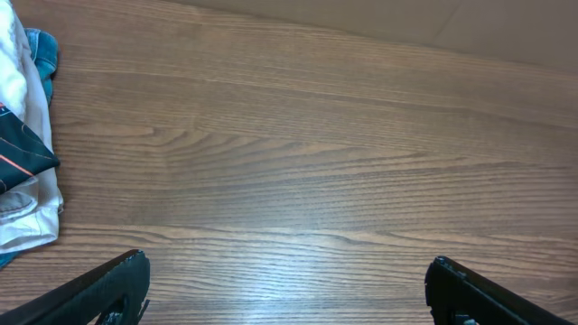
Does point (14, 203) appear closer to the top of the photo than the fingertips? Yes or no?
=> Yes.
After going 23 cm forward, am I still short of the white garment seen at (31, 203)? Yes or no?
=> No
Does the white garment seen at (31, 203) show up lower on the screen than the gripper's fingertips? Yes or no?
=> No.
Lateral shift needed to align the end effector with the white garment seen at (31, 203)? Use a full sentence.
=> The lateral move that lines the hand up with the white garment seen at (31, 203) is 8.7 in to the left.
